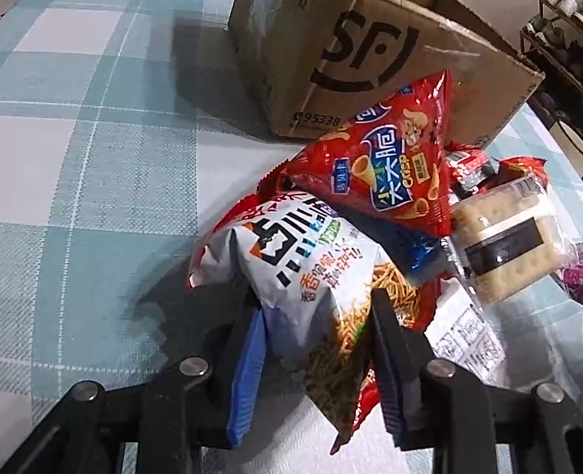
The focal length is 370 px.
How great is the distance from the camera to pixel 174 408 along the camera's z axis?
0.067 m

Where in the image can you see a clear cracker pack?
[508, 240]

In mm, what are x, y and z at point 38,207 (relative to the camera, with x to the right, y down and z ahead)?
(-126, -11, 152)

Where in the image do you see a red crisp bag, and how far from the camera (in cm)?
[388, 162], 13.4 cm

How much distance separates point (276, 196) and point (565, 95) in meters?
1.960

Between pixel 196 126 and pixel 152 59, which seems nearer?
pixel 196 126

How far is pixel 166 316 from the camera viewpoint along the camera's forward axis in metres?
0.150

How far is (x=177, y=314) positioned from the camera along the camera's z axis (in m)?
0.152

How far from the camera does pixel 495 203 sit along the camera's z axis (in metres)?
0.193

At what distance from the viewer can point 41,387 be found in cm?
11.2

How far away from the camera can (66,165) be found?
170 mm

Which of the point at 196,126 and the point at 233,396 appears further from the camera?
the point at 196,126

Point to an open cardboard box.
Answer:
[364, 48]

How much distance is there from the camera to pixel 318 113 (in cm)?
21.7

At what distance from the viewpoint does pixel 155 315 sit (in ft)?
0.485

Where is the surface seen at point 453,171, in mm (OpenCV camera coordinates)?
(110, -43, 232)

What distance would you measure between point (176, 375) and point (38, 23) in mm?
321

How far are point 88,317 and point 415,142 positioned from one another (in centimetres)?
15.0

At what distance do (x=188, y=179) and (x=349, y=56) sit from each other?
0.366ft
